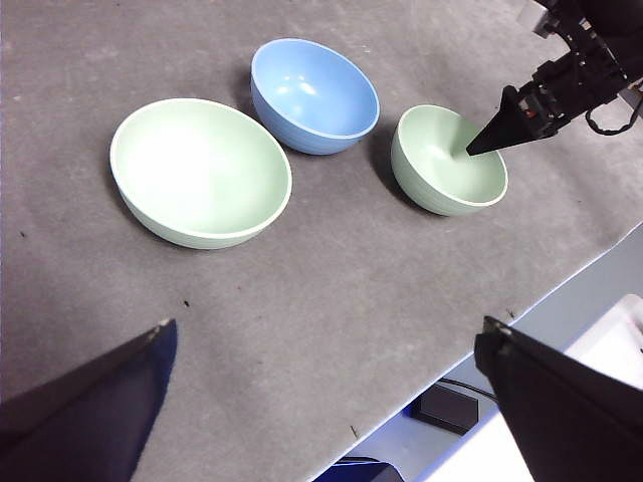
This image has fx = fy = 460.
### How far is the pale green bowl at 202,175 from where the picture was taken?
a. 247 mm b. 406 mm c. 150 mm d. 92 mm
b. 406 mm

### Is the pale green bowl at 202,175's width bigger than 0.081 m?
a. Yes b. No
a. Yes

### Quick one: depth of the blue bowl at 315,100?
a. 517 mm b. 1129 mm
a. 517 mm

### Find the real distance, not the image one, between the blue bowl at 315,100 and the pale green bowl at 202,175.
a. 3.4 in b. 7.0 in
b. 7.0 in

